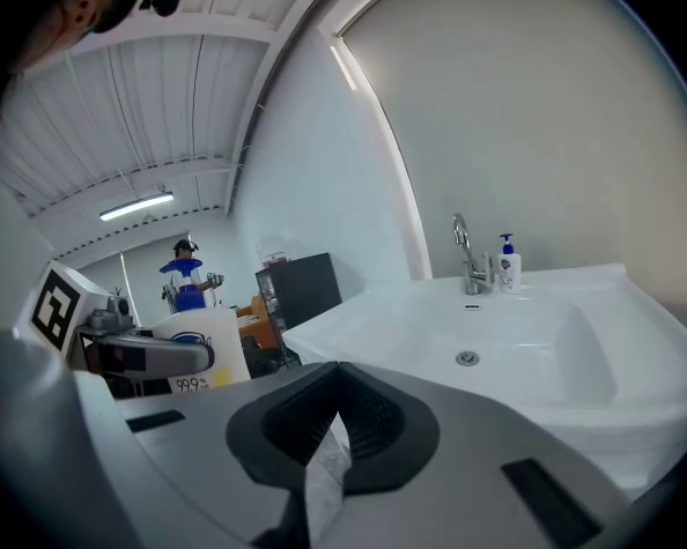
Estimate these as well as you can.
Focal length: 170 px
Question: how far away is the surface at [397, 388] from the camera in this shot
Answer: 2.8 in

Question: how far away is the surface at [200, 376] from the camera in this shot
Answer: 4.6 in

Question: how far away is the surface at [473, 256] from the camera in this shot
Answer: 24.8 in

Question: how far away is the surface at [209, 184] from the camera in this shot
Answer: 88.2 in

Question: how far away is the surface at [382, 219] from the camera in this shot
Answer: 28.9 in

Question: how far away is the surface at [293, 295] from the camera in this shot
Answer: 36.1 in

